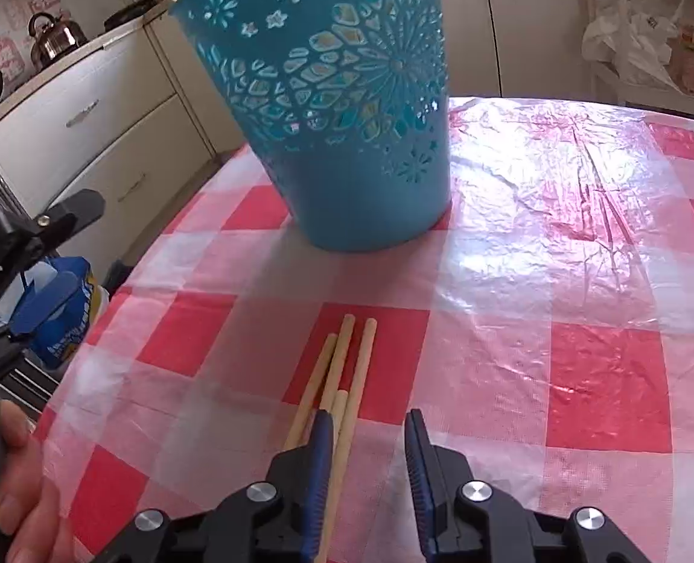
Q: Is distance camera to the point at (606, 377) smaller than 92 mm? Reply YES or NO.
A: NO
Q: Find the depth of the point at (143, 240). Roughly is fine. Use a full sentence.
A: The point at (143, 240) has a depth from the camera of 1207 mm.
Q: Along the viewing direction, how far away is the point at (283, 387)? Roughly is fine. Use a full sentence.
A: The range from the camera to the point at (283, 387) is 162 mm.
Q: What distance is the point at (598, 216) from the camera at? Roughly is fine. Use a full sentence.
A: The distance between the lens and the point at (598, 216) is 177 mm.
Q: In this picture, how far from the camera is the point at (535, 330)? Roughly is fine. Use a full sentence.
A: The estimated depth of the point at (535, 330) from the camera is 145 mm.
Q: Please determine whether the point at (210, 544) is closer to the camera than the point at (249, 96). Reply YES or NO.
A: YES
